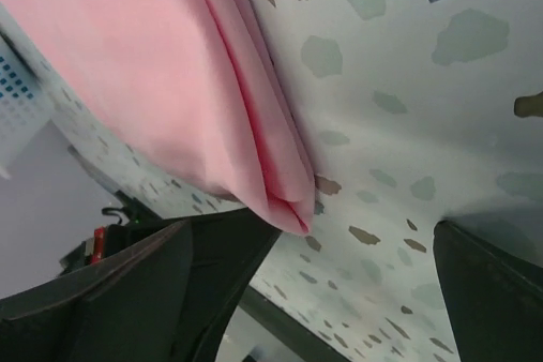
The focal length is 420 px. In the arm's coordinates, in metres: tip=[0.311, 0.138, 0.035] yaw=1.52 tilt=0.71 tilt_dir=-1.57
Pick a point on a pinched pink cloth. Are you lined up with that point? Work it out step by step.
Pinched pink cloth: at (133, 3)
Spot straight below the gripper: (364, 178)
Error right in the image ≈ -0.096 m
Error up in the image ≈ 0.045 m
Image right, in the arm's axes = (cos(yaw), sin(yaw)) = (cos(1.52), sin(1.52)) = (0.051, 0.999)
Image up, in the arm's axes = (-sin(yaw), cos(yaw)) = (-0.999, 0.051)
Move = error right × image right + error up × image up = -0.096 × (0.051, 0.999) + 0.045 × (-0.999, 0.051) = (-0.050, -0.094) m
New position = tip + move = (0.311, 0.138) + (-0.050, -0.094) = (0.261, 0.044) m
Distance to move = √((-0.050)² + (-0.094)²) = 0.106 m
Lined up (within 0.02 m)? 0.106 ≥ 0.02, so no
